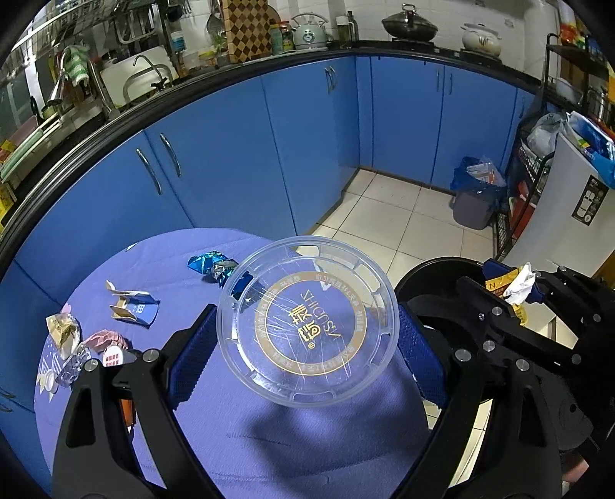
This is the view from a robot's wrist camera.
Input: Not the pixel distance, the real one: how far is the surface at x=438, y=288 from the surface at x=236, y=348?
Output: Around 351 millimetres, point to point.
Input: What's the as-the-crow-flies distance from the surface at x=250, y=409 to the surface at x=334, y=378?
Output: Approximately 115 millimetres.
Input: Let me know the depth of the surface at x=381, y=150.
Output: 1248 millimetres from the camera.
